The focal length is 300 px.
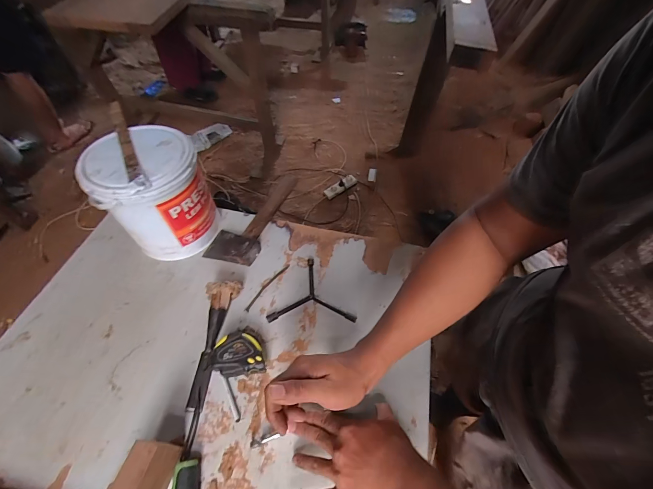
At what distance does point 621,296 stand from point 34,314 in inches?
31.68

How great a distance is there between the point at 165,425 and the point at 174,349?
0.379ft

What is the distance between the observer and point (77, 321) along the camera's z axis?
0.549 m

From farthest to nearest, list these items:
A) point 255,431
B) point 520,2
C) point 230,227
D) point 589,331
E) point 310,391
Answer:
point 520,2 > point 230,227 > point 255,431 > point 310,391 > point 589,331

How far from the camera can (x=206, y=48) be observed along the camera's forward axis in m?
1.221

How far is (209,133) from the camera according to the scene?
1873mm

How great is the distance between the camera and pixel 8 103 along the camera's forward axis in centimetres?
145.6

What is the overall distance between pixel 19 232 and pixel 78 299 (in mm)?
1223

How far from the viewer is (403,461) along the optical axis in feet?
1.085

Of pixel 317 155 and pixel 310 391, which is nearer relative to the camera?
pixel 310 391

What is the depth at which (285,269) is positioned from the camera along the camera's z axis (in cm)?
62.7

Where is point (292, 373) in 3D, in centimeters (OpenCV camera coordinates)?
(-3.9, 15.0, 35.2)

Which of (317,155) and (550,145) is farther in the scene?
(317,155)

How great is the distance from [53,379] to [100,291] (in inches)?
6.08

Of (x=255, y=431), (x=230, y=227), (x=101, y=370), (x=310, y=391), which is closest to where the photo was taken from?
(x=310, y=391)

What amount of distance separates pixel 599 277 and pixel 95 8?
1.802 metres

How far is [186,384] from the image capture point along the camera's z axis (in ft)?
1.633

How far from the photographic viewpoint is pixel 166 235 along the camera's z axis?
1.863 feet

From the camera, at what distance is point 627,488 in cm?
21.4

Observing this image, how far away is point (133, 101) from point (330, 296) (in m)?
1.698

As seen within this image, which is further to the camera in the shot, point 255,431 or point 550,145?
point 255,431

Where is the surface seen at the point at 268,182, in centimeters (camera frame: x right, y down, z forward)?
(-32.3, -34.7, 168.3)

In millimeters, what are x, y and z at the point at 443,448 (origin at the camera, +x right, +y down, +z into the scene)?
(414, 726, 1066)
